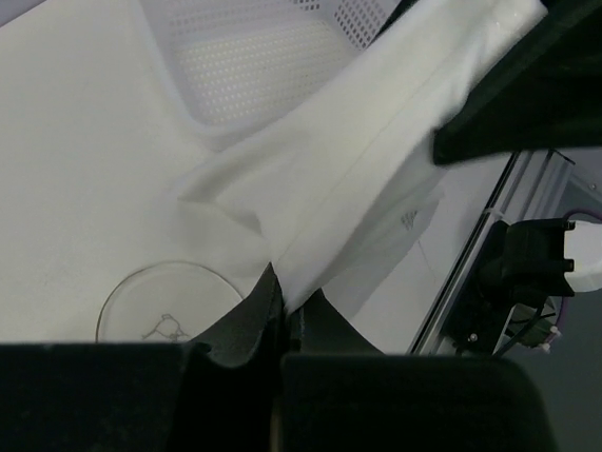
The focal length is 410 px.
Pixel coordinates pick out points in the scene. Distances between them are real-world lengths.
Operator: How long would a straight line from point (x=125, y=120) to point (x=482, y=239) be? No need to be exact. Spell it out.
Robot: five hundred nineteen millimetres
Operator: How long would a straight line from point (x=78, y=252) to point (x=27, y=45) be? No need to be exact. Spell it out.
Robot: three hundred twelve millimetres
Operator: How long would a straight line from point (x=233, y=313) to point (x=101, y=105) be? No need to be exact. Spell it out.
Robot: five hundred fifty-one millimetres
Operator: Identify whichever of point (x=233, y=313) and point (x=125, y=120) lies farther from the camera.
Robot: point (x=125, y=120)
